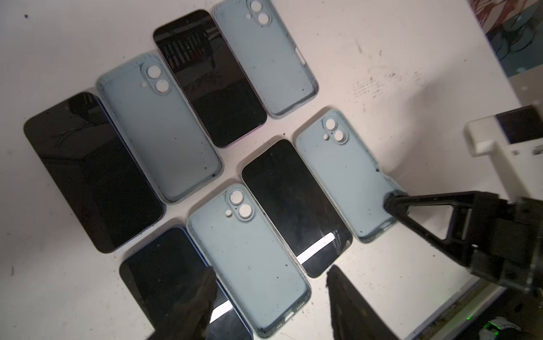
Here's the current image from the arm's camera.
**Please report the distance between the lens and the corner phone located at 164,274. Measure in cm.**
19.4

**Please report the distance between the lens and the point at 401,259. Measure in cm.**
24.7

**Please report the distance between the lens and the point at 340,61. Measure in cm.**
26.1

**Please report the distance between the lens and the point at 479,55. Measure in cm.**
30.2

